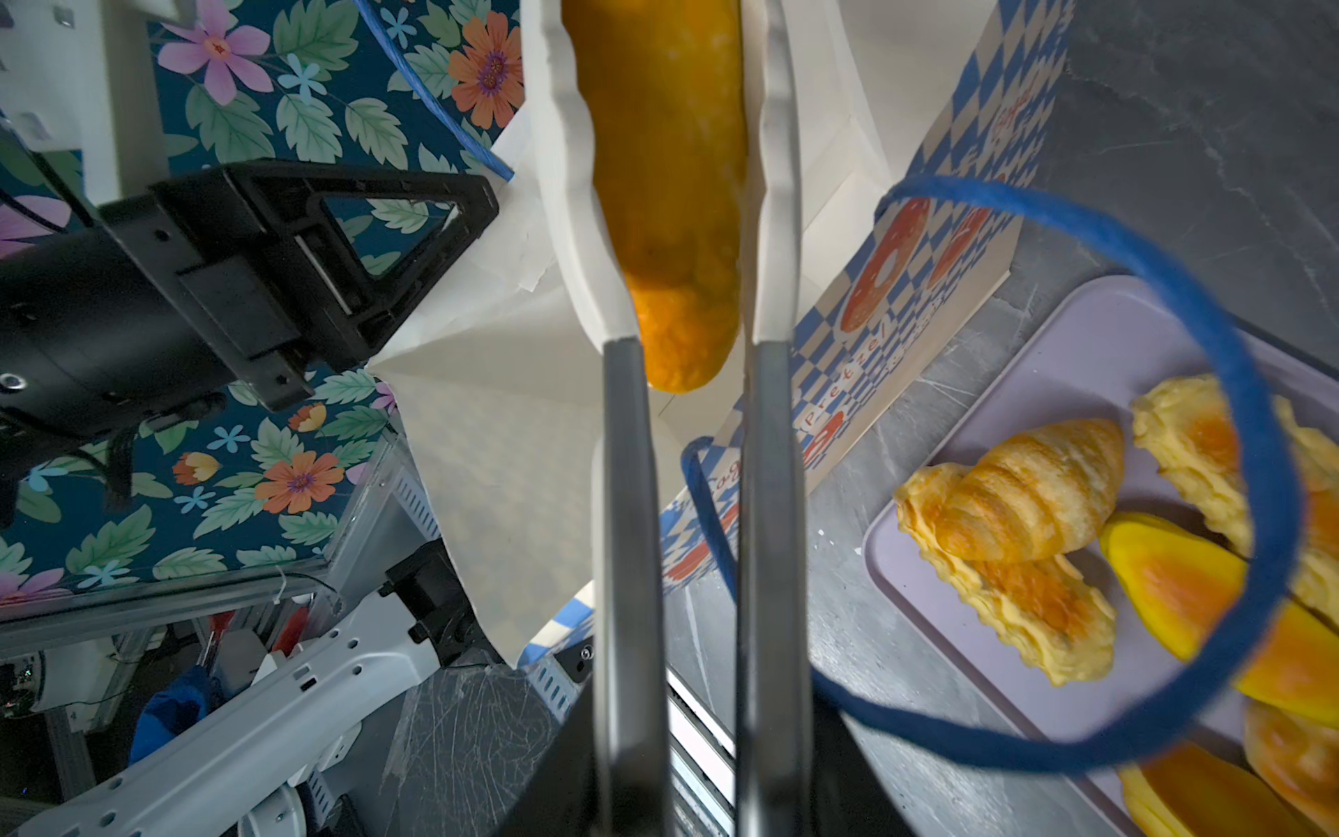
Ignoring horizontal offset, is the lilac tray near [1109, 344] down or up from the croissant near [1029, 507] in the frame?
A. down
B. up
B
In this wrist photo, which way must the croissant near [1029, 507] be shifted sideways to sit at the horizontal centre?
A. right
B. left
B
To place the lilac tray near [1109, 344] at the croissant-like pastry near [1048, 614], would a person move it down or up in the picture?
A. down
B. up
A
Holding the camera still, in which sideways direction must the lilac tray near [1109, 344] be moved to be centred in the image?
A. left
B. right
A
